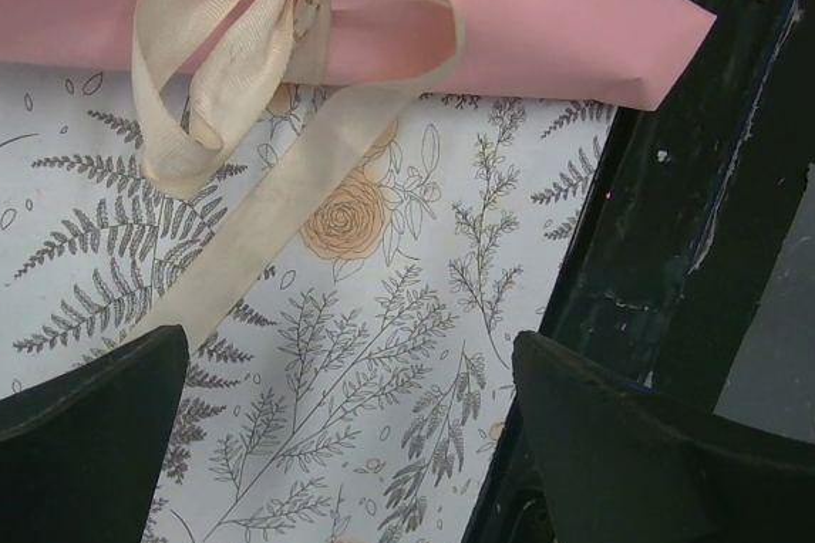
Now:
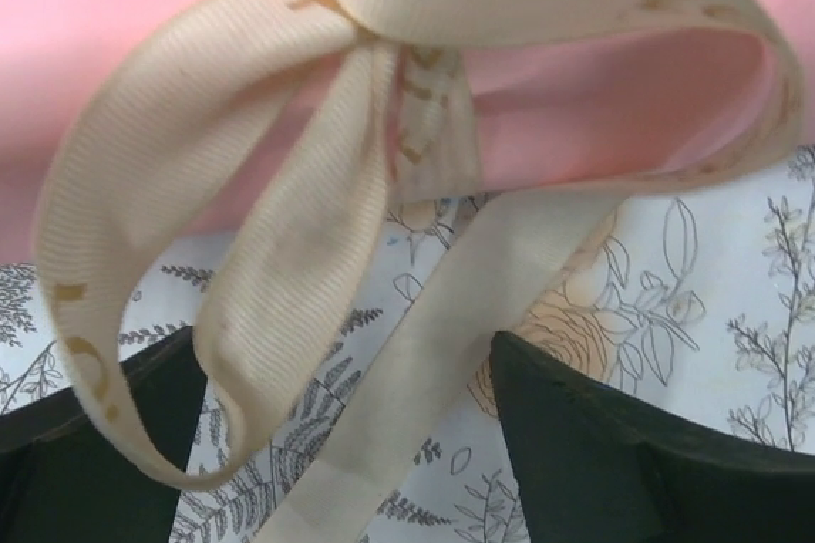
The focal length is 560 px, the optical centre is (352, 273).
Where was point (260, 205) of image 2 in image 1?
[229, 30]
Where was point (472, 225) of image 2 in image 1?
[317, 114]
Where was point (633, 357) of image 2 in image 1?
[399, 219]
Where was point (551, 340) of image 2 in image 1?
[352, 201]
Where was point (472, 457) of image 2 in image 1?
[296, 277]
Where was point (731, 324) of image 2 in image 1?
[454, 206]
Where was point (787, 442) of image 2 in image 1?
[478, 283]
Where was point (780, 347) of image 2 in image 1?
[477, 223]
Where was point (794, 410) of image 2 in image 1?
[482, 262]
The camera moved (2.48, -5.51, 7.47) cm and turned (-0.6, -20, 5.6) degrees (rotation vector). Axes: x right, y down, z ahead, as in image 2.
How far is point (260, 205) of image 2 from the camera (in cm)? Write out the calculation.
Same point in image 1: (229, 30)
Lens distortion: small
With the camera's turn undone = (229, 30) rotated by (0.6, 20, -5.6) degrees = (403, 32)
Disparity in y = 32 − 205 = -173 px
Pixels from centre = 32 − 273 = -241 px
Depth = (focal length × move down − pixels from centre × move ahead) / disparity = (560 × (-5.51) − (-241) × 7.47) / (-173) = (-3085.6 − (-1800.27)) / (-173) = -1285.33 / (-173) = 7.4 cm
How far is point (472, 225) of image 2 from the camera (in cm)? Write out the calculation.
Same point in image 1: (317, 114)
Lens distortion: small
With the camera's turn undone = (317, 114) rotated by (0.6, 20, -5.6) degrees = (500, 96)
Disparity in y = 96 − 225 = -129 px
Pixels from centre = 96 − 273 = -177 px
Depth = (focal length × move down − pixels from centre × move ahead) / disparity = (560 × (-5.51) − (-177) × 7.47) / (-129) = (-3085.6 − (-1322.19)) / (-129) = -1763.41 / (-129) = 13.7 cm
